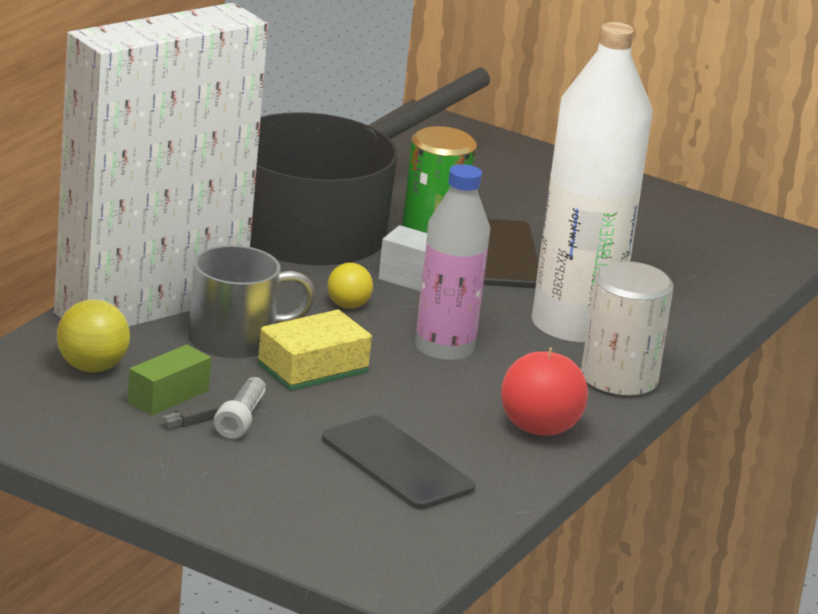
<question>Is the point at 294,106 farther from the camera than the block at 168,380, or is it the other way around?</question>
<answer>I'd go with the point at 294,106.</answer>
<question>At what distance from the camera does the point at 574,368 appear?</question>
<answer>Depth: 8 ft.</answer>
<question>How far into the scene is the phone at 510,255, counting from the camera?</question>
<answer>9 ft.</answer>
<question>the depth at the sponge at 314,350?</question>
<answer>8 ft, roughly.</answer>
<question>How far is the point at 180,500 from where the picture was taken?</question>
<answer>The point at 180,500 sits about 8 ft away.</answer>
<question>How far does the can at 626,328 lie from the point of view of this shot?</question>
<answer>The can at 626,328 sits about 9 ft away.</answer>
<question>What's nearer the camera in this picture, the point at 761,410 or the point at 240,182?</question>
<answer>Closer: the point at 240,182</answer>
